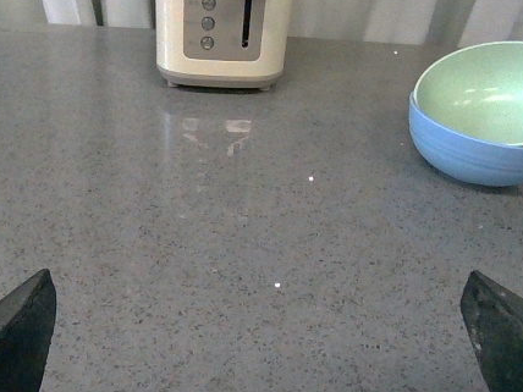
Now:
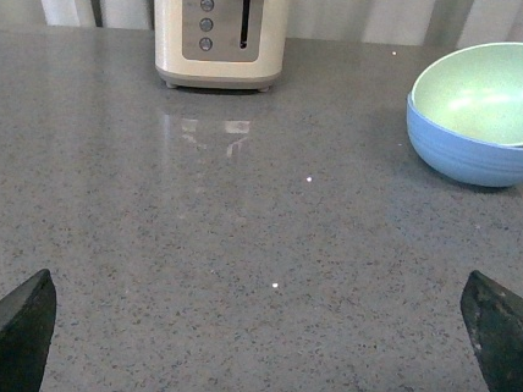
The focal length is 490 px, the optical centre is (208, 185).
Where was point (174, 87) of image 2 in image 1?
[175, 86]
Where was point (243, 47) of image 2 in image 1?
[245, 45]
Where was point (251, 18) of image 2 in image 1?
[252, 17]
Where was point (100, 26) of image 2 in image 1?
[101, 24]
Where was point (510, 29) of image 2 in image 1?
[511, 29]
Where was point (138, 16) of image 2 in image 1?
[139, 15]
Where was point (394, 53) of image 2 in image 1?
[395, 52]
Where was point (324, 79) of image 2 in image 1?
[325, 79]
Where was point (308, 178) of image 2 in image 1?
[310, 178]
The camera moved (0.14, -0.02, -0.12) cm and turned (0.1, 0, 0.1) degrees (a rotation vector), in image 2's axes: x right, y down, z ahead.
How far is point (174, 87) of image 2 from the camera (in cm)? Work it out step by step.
Match in image 1: (175, 86)
Lens distortion: small
With the camera's turn undone = (175, 86) rotated by (-0.1, 0, -0.1) degrees = (175, 87)
Parallax in x = 175 - 174 = 1 px, too small to triangulate
Estimated depth ≈ 59.0 cm
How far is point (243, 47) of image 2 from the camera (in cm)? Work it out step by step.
Match in image 1: (245, 45)
Lens distortion: small
With the camera's turn undone = (245, 45) rotated by (-0.1, 0, -0.1) degrees = (245, 46)
Parallax in x = 245 - 243 = 2 px, too small to triangulate
Estimated depth ≈ 52.6 cm
